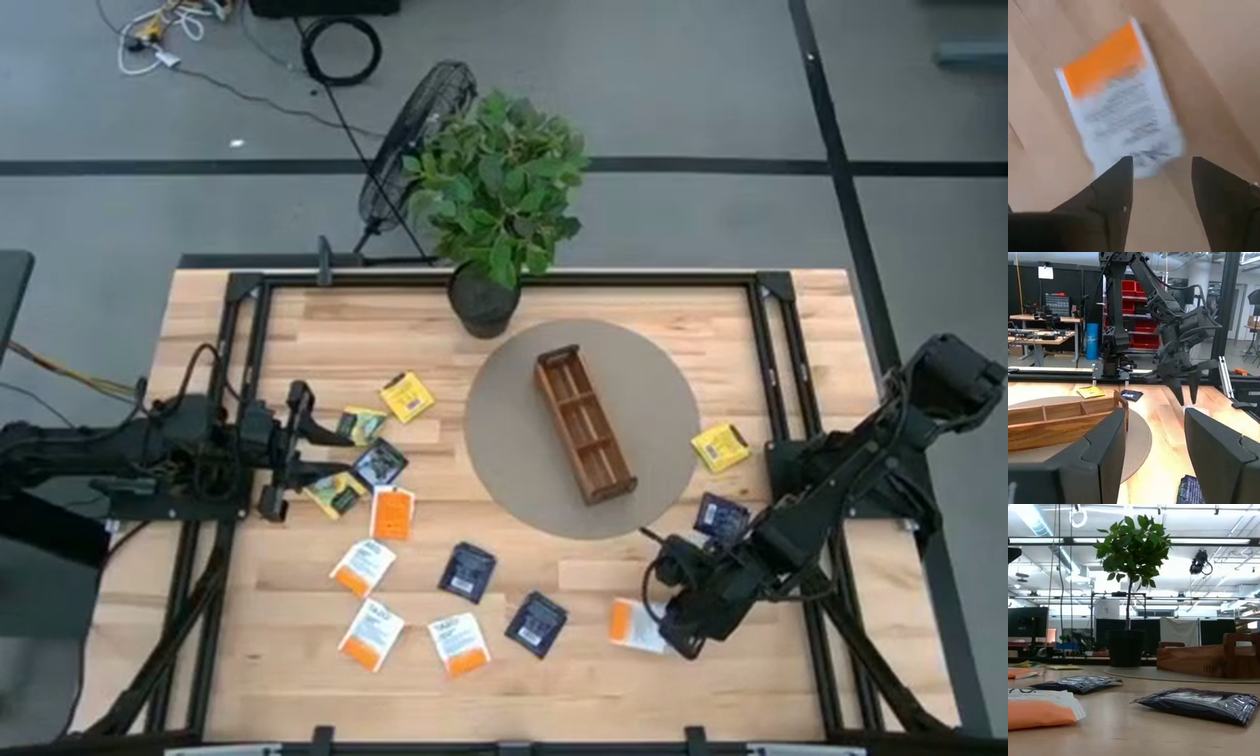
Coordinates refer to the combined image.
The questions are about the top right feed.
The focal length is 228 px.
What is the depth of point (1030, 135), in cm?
17.4
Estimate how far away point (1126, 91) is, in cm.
13.1
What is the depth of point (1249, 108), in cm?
10.7
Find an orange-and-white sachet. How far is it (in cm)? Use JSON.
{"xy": [1119, 99], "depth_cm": 13.4}
